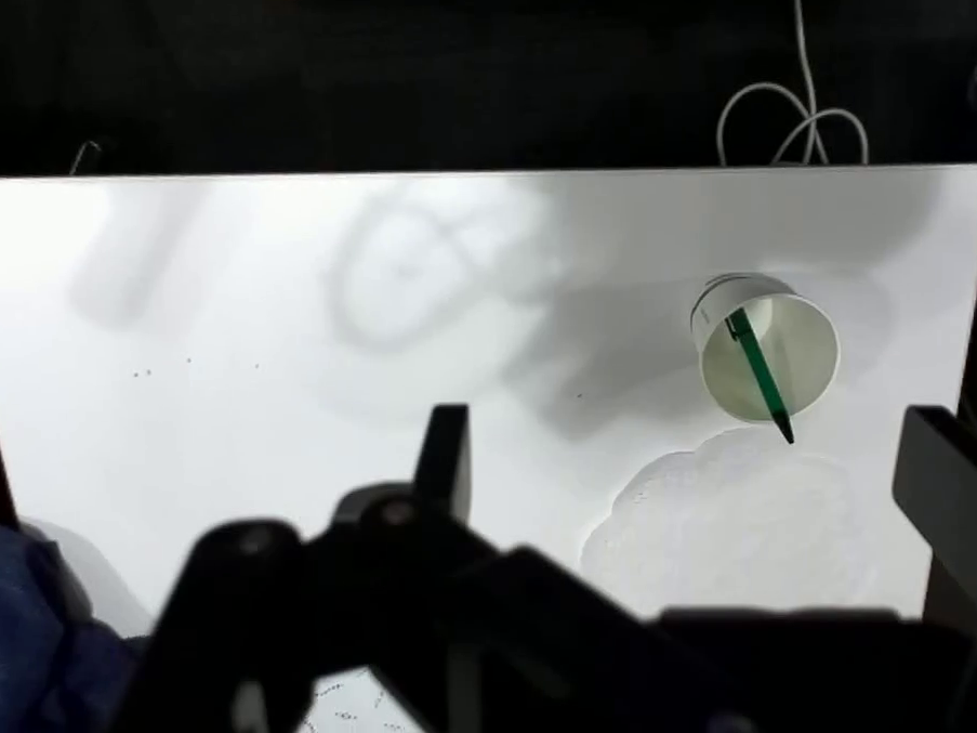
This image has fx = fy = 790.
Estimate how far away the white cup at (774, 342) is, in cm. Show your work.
True size ~ 8.8 cm
Edge pixels: (701, 356), (836, 331)
Size in pixels = sqrt((836 - 701)**2 + (356 - 331)**2) = 137 px
Depth = focal length * true size / size in pixels = 790 * 8.8 / 137 = 50.7 cm
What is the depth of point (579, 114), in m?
1.342
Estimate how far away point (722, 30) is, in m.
1.300
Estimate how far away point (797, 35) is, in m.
1.295
